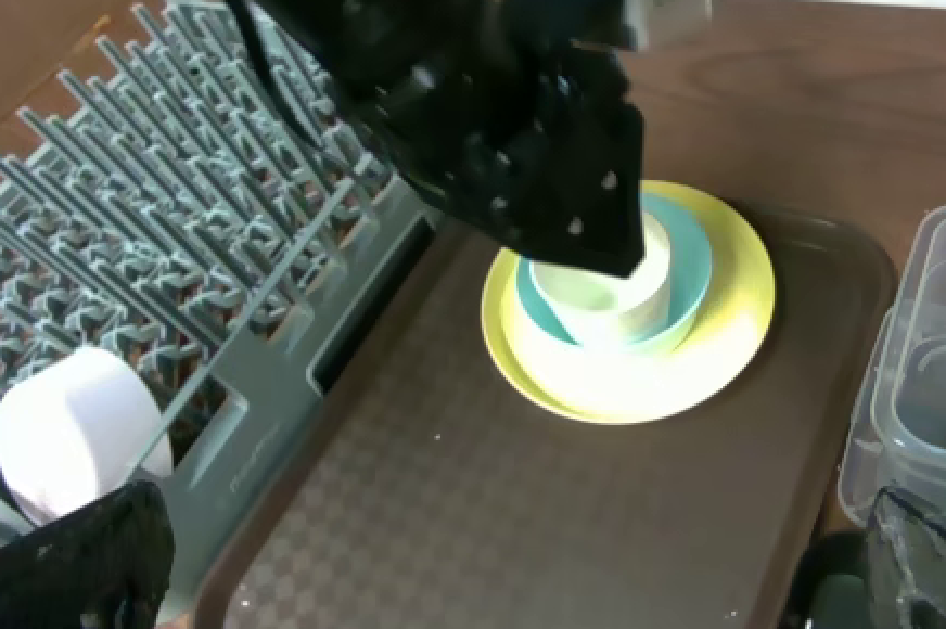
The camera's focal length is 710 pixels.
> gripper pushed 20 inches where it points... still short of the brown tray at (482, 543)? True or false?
false
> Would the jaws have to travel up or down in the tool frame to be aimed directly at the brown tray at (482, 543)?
down
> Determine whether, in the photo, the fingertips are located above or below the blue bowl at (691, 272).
below
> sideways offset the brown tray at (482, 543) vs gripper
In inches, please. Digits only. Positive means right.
-0.6
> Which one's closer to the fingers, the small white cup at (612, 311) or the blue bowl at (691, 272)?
small white cup
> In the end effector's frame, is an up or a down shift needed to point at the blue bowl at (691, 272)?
down
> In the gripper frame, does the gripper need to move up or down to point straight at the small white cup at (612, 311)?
down
